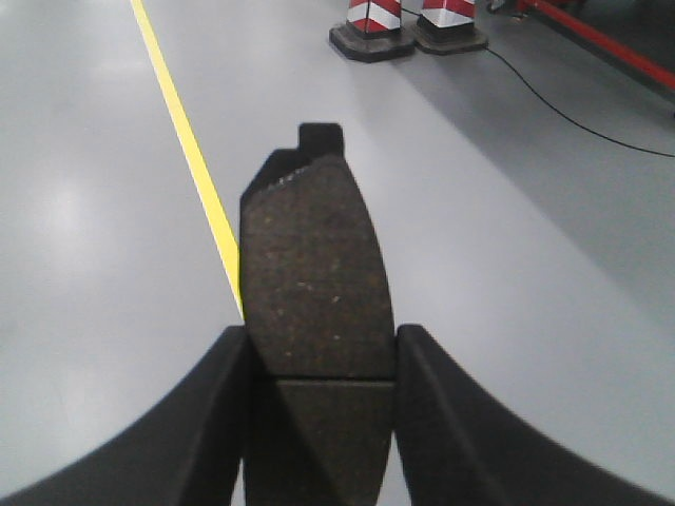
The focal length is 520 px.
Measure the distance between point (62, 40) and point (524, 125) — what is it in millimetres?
2174

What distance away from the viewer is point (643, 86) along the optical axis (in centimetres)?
235.7

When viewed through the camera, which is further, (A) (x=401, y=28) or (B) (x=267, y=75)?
(A) (x=401, y=28)

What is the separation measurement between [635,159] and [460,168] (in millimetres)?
677

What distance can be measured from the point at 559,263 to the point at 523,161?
20.26 inches

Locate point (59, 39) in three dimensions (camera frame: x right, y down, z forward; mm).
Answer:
(-1275, -923, 2541)

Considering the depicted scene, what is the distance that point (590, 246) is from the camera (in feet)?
5.30

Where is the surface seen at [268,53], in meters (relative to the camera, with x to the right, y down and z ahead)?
(-0.262, -0.843, 2.484)

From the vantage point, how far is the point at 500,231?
164.2cm

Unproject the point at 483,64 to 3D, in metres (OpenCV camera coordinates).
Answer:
(0.764, -0.789, 2.492)

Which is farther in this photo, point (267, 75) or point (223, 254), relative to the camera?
point (267, 75)

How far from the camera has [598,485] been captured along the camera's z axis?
0.230 feet

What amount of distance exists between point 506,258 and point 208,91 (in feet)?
4.57

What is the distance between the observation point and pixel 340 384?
0.385 feet

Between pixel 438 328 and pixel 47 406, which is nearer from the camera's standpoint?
pixel 47 406

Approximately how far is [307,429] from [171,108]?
2.14 m

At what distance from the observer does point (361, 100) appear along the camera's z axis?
7.221 feet

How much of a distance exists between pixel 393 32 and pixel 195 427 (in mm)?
2640

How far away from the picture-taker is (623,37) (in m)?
2.64

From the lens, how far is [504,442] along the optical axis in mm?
83

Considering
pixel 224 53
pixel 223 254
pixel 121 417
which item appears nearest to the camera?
pixel 121 417

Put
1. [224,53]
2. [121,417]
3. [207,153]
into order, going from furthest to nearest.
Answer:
[224,53]
[207,153]
[121,417]

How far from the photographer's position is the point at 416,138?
2012mm
